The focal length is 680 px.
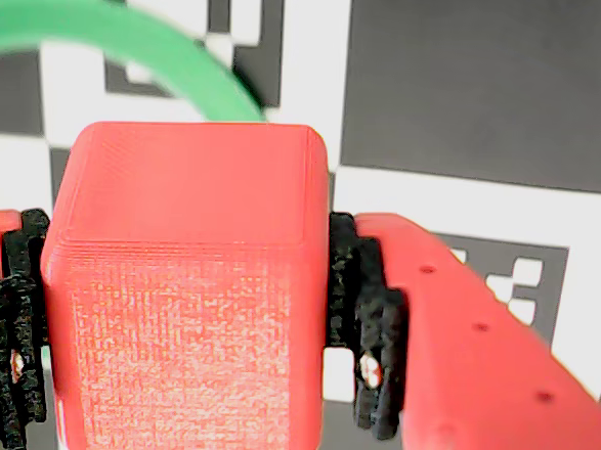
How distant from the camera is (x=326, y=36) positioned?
15.6 centimetres

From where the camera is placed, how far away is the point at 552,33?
0.495 ft

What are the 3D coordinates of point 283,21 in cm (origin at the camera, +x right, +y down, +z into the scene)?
(-0.4, -4.7, 15.5)

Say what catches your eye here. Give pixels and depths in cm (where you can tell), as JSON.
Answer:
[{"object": "checkered marker board", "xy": [482, 76], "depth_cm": 15.7}, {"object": "green circle", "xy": [125, 35]}, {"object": "red cube", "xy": [185, 291]}]

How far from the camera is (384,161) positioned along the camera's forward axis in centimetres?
16.7

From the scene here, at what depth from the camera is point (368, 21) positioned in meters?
0.154

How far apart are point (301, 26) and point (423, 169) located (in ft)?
0.151

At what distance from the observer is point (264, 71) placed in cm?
16.0

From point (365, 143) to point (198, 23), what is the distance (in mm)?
49

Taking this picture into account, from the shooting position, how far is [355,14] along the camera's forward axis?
15.3 centimetres

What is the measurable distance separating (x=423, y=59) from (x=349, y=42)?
0.018 meters

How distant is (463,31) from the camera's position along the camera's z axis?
0.153m

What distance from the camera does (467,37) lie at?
0.154 metres

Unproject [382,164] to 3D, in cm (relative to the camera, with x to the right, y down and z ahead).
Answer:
(2.0, -1.5, 16.7)
